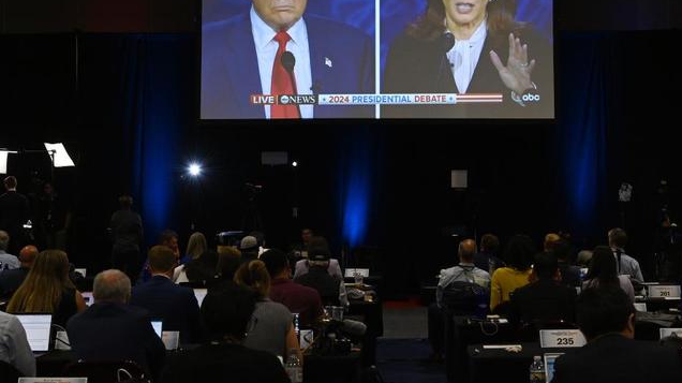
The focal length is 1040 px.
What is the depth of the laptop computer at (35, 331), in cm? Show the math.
Edge pixels: (33, 314), (33, 352)
Physical span: about 20.1 cm
Span in the image = 352 - 314 = 38 px
Depth = focal length * physical span / span in the image = 1040 * 20.1 / 38 = 550.1 cm
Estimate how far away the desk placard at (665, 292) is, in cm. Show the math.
Edge pixels: (647, 291), (680, 292)
Physical span: about 27.0 cm
Span in the image = sqrt((680 - 647)^2 + (292 - 291)^2) = 33 px
Depth = focal length * physical span / span in the image = 1040 * 27.0 / 33 = 850.9 cm
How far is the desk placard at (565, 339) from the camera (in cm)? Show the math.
Edge pixels: (539, 339), (585, 338)
Physical span: about 22.7 cm
Span in the image = sqrt((585 - 539)^2 + (339 - 338)^2) = 46 px
Depth = focal length * physical span / span in the image = 1040 * 22.7 / 46 = 513.2 cm
